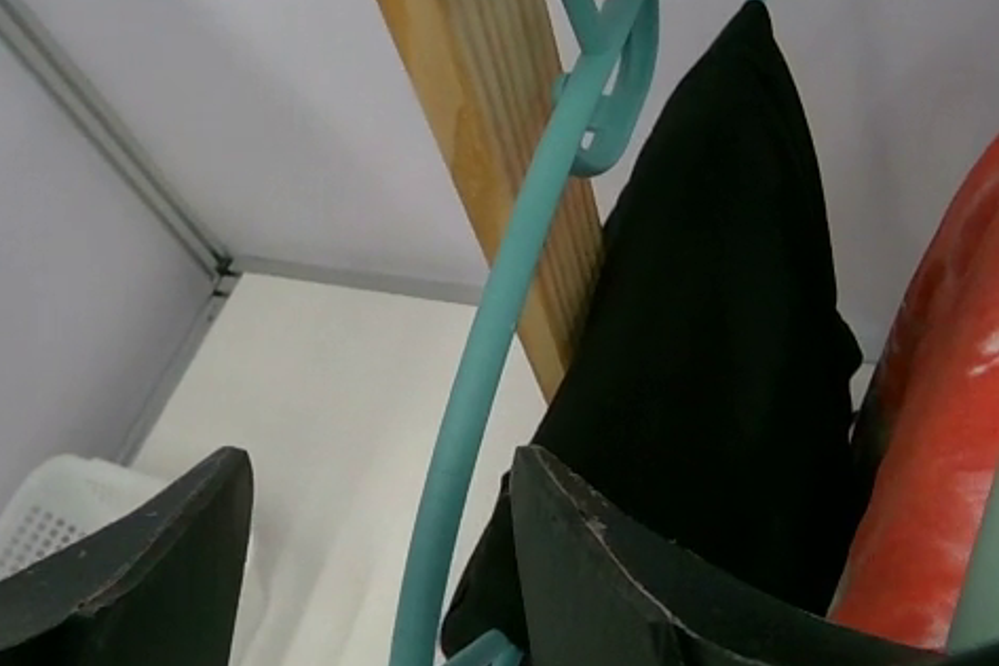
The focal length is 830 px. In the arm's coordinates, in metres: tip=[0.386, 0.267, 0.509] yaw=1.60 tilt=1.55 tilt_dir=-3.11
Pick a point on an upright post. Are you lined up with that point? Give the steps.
Upright post: pixel (453, 68)
Going straight down, the gripper lands at: (439, 541)
Gap right in the picture ≈ 0.023 m
Gap up in the picture ≈ 0.090 m
Picture right, in the arm's axes = (cos(yaw), sin(yaw)) = (cos(1.60), sin(1.60)) = (-0.029, 1.000)
Picture up, in the arm's axes = (-sin(yaw), cos(yaw)) = (-1.000, -0.029)
Move = gap right * picture right + gap up * picture up = 0.023 * (-0.029, 1.000) + 0.090 * (-1.000, -0.029) = (-0.091, 0.020) m
Target = tip + move = (0.386, 0.267) + (-0.091, 0.020) = (0.295, 0.287) m
Distance to move = sqrt((-0.091)^2 + 0.020^2) = 0.093 m
Lined up (within 0.02 m)? 0.093 >= 0.02, so no
